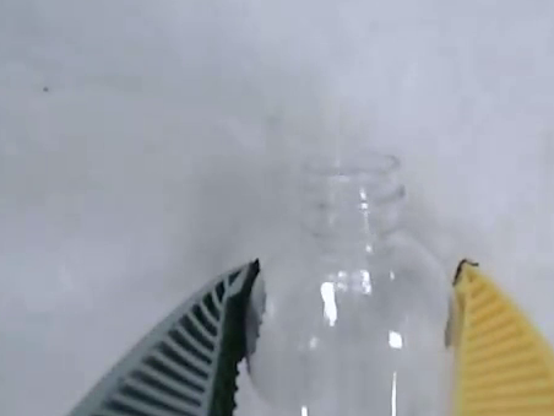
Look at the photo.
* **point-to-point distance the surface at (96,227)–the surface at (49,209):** 12 millimetres
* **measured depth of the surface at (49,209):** 139 millimetres
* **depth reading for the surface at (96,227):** 138 millimetres
